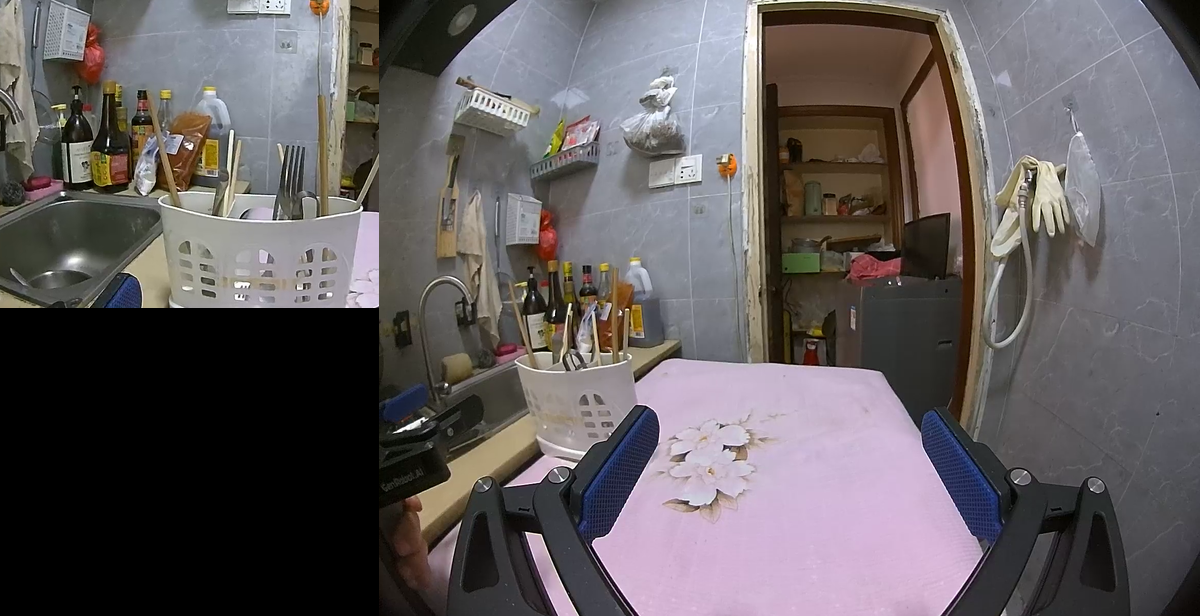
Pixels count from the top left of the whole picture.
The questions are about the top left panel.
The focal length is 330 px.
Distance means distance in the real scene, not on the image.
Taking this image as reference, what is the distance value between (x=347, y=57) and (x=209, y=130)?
422 mm

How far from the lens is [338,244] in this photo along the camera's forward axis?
9.71 inches

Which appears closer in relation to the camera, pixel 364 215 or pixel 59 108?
pixel 364 215

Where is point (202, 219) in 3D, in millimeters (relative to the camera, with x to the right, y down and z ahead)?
(10, 55, 269)

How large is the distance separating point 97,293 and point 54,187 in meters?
0.502

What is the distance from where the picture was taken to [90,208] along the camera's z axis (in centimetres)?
73.0

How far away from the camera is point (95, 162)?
0.785 meters

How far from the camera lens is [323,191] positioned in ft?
0.960

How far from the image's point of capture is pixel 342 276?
9.99 inches

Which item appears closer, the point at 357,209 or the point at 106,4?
the point at 357,209

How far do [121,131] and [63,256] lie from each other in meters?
0.334

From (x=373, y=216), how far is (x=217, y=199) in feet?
1.302

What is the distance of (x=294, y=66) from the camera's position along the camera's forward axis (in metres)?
0.806

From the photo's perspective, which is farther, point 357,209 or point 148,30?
point 148,30

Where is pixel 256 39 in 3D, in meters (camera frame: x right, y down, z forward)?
(0.167, -0.311, 0.827)

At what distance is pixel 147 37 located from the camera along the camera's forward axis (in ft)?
3.047

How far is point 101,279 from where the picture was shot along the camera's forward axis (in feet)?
1.235
